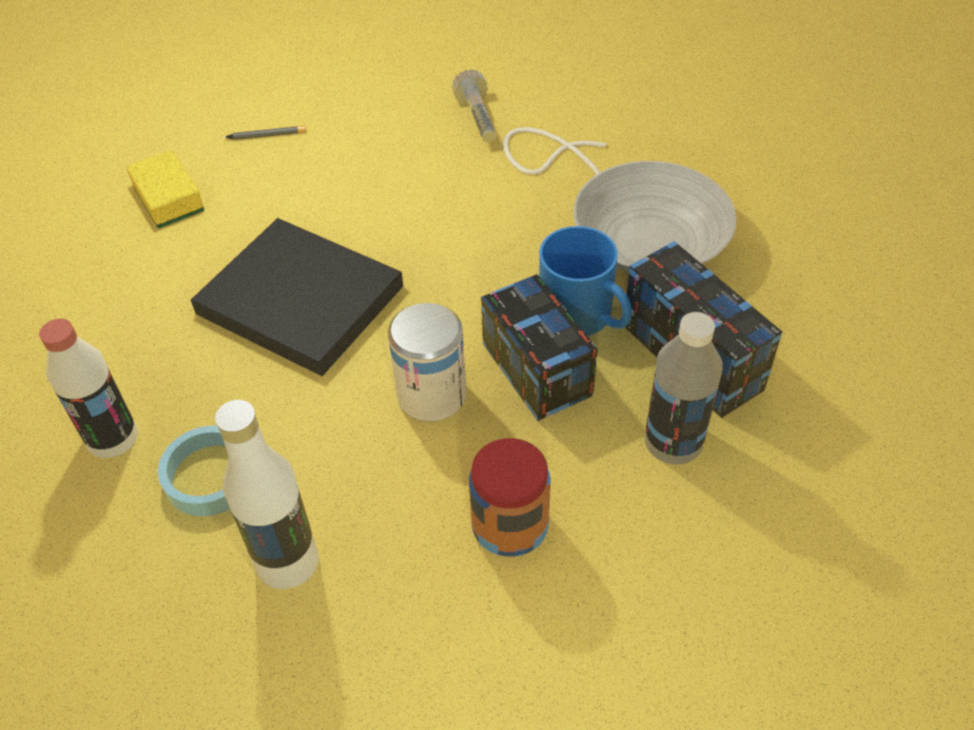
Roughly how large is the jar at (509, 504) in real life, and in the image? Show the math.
True size ≈ 11.4 cm
Edges: (509, 438), (509, 556)
Size in the image = 556 - 438 = 118 px
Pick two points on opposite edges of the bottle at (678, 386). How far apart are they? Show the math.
True size ≈ 5.8 cm
Edges: (653, 382), (716, 394)
Size in the image = √((716 - 653)² + (394 - 382)²) = 64 px
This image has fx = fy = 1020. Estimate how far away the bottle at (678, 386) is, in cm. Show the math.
Depth = focal length · true size / size in the image = 1020 · 5.8 / 64 = 92.4 cm
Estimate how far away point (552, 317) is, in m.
1.052
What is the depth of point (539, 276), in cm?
111.2
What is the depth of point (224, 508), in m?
1.001
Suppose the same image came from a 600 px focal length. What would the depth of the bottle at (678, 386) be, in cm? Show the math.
Depth = focal length · true size / size in the image = 600 · 5.8 / 64 = 54.4 cm
